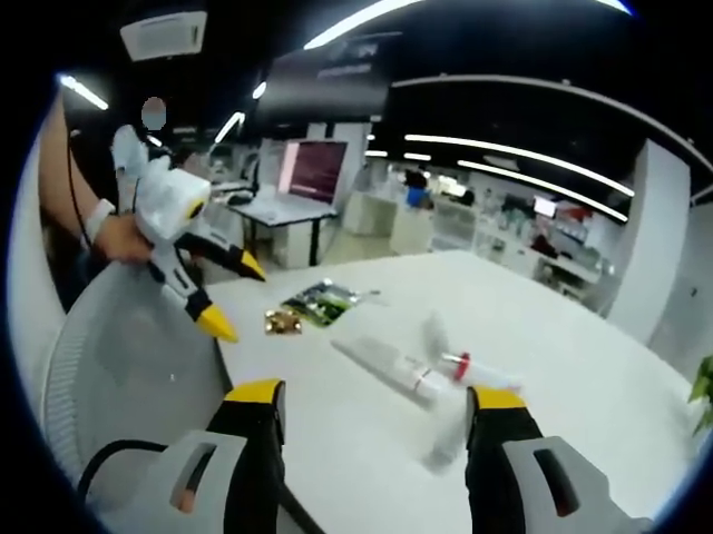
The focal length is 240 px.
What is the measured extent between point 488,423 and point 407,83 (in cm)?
374.7

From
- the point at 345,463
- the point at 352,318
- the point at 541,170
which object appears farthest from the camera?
the point at 541,170

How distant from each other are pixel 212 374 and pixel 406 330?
0.344m

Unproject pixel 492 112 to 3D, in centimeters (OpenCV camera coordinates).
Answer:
(207.7, -281.3, 287.5)

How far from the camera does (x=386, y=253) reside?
10.713ft

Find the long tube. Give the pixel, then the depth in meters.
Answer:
(380, 362), 0.326 meters

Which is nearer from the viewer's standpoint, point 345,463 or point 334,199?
point 345,463

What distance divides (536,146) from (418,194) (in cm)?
252.1

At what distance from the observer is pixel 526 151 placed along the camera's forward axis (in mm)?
2998

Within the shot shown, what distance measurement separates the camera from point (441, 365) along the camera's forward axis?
35.9cm

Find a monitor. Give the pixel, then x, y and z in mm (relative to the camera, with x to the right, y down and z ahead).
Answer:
(315, 169), at (-185, -371, 729)

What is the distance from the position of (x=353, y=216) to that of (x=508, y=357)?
11.723 feet

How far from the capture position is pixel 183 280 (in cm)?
19.3

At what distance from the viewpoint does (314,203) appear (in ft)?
2.445

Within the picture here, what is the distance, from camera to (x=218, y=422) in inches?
2.47

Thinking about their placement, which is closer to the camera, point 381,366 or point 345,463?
point 345,463

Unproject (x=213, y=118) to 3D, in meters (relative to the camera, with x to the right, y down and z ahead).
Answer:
(-2.843, -2.906, 2.823)

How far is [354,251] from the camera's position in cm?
310.0

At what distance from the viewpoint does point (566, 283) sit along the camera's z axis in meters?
2.063
